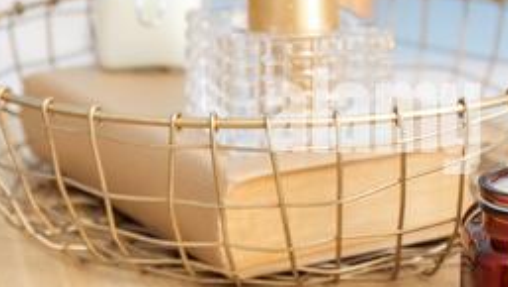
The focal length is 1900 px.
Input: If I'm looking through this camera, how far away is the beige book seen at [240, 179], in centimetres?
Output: 85.2 cm
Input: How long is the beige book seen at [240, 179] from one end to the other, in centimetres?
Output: 20.6 cm
